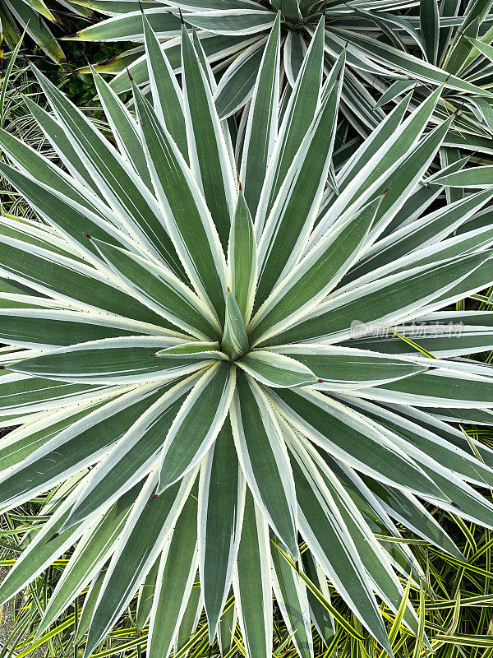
I'd like the distance from the camera to the sword-shaped leaf at (184, 208). (in inches) Number only.

45.7

Guess how far the stiff narrow leaf at (218, 524) is from the lens. (in inches) Number only.

44.0

Looking at the picture, what's the actual width of the stiff narrow leaf at (218, 524) in inches? Number only.

2.8

